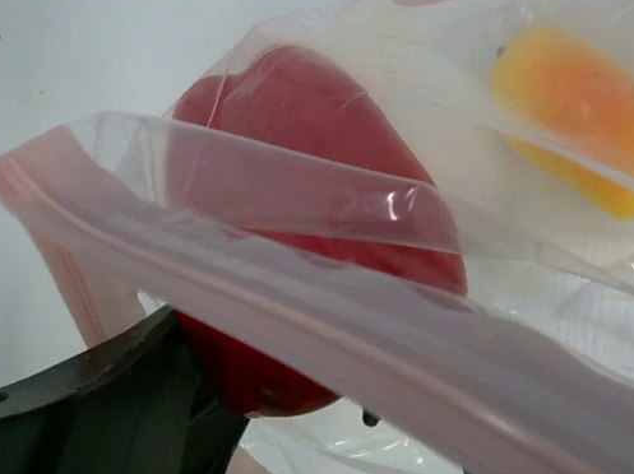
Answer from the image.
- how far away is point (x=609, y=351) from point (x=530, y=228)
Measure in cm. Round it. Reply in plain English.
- Between point (x=530, y=228) and point (x=609, y=351), the distance is 9 cm.
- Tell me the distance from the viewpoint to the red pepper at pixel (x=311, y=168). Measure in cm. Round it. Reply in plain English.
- In this image, the depth of the red pepper at pixel (x=311, y=168) is roughly 12 cm.
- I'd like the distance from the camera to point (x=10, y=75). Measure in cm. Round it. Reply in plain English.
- From where the picture was taken, point (x=10, y=75) is about 42 cm away.
